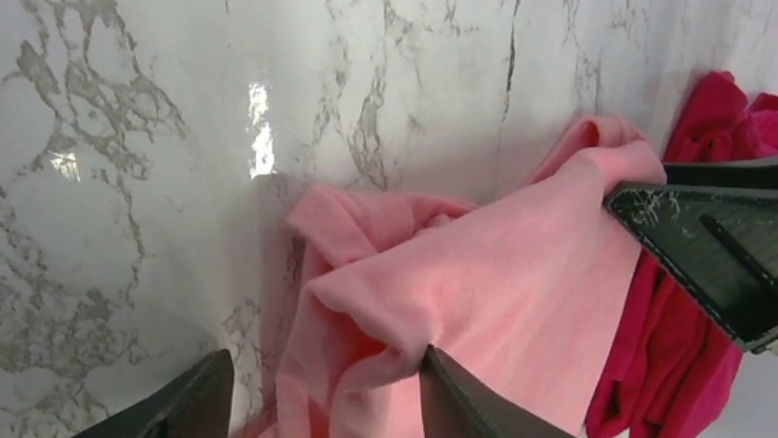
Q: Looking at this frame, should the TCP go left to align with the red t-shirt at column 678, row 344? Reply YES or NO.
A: NO
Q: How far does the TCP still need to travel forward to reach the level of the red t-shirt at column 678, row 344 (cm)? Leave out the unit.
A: 11.8
